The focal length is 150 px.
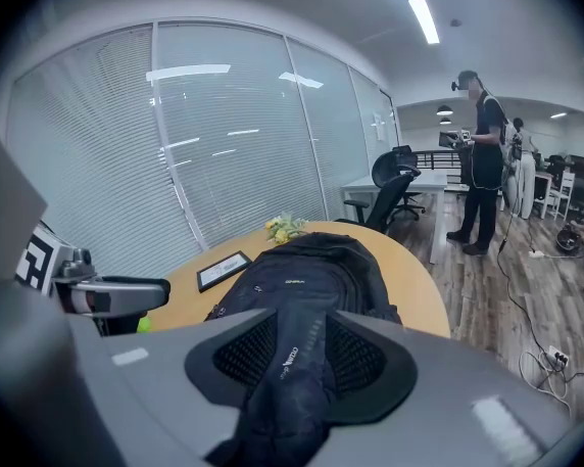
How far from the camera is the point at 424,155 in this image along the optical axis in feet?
8.672

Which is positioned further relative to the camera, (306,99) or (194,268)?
(306,99)

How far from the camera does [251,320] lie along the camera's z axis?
0.085 m

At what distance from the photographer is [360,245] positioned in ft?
1.068

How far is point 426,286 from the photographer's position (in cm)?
24.9

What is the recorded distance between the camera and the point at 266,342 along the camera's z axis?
3.68 inches

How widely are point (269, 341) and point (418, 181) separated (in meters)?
1.503

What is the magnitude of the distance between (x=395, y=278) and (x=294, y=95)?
151.1cm

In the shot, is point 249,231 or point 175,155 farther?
point 249,231

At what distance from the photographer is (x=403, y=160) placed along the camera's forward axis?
2.037 metres

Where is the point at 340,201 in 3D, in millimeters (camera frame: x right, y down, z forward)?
(529, -349, 1622)

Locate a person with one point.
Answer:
(478,161)

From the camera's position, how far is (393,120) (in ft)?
8.192

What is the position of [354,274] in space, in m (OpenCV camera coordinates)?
(0.126, 0.083, 0.290)

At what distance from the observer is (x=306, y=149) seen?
1239mm

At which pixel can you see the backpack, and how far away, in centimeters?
[314, 269], 36.6 centimeters

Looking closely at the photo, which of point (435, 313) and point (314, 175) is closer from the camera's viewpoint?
point (435, 313)

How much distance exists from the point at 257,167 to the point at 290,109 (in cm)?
60.0

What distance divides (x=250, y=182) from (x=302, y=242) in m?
0.746
